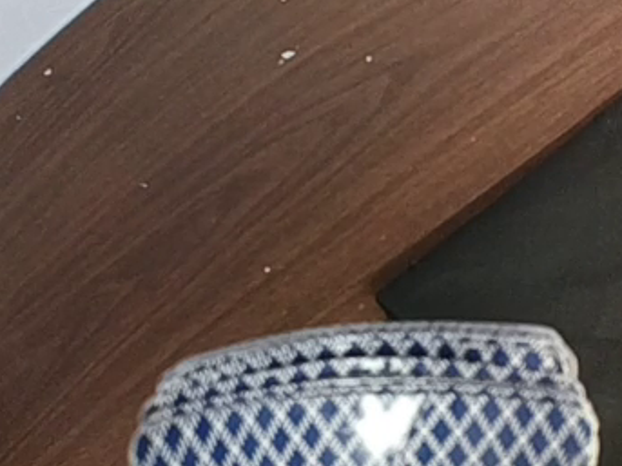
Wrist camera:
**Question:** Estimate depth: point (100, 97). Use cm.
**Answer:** About 43.5 cm from the camera.

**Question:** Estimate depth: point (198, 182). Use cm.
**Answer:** About 38.6 cm from the camera.

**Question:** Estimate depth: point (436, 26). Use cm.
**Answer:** About 36.3 cm from the camera.

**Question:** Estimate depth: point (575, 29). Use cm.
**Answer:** About 33.4 cm from the camera.

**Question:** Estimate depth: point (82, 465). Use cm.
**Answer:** About 36.2 cm from the camera.

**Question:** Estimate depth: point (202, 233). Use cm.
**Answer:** About 37.5 cm from the camera.

